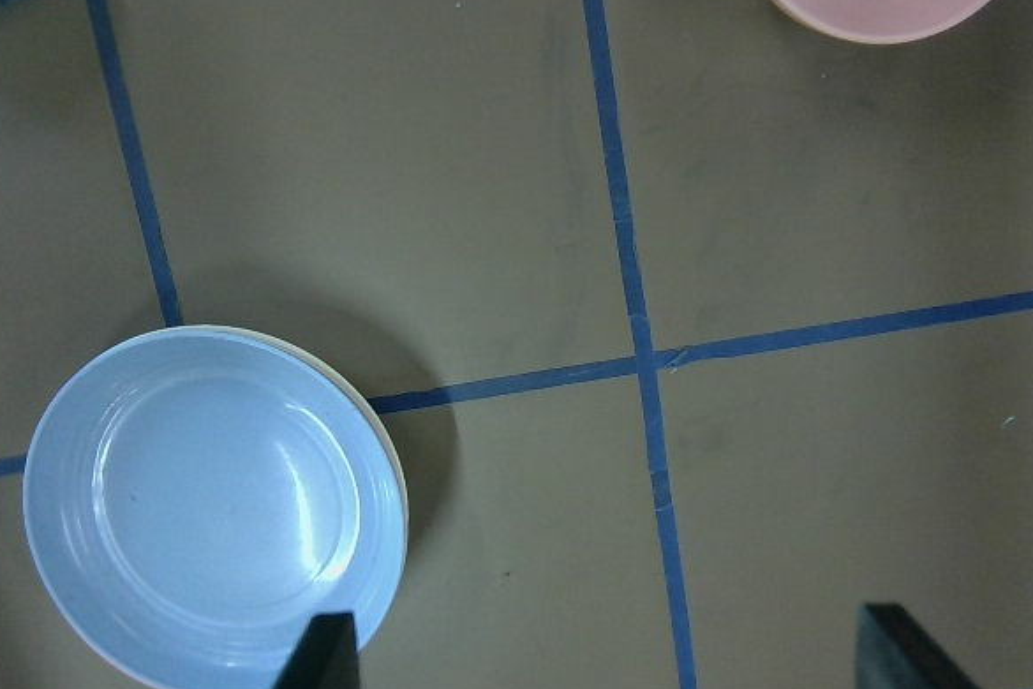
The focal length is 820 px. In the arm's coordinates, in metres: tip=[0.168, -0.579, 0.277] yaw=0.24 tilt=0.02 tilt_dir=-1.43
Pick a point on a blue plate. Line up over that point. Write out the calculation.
Blue plate: pixel (214, 485)
Where the gripper would land: (565, 371)
Gap right in the image ≈ -0.195 m
Gap up in the image ≈ -0.059 m
Image right, in the arm's axes = (cos(yaw), sin(yaw)) = (cos(0.24), sin(0.24)) = (0.971, 0.238)
Image up, in the arm's axes = (-sin(yaw), cos(yaw)) = (-0.238, 0.971)
Move = gap right × image right + gap up × image up = -0.195 × (0.971, 0.238) + (-0.059) × (-0.238, 0.971) = (-0.175, -0.104) m
Goal = tip + move = (0.168, -0.579) + (-0.175, -0.104) = (-0.007, -0.683) m
Distance to move = √((-0.175)² + (-0.104)²) = 0.204 m
Lined up already (within 0.02 m)? 0.204 ≥ 0.02, so no
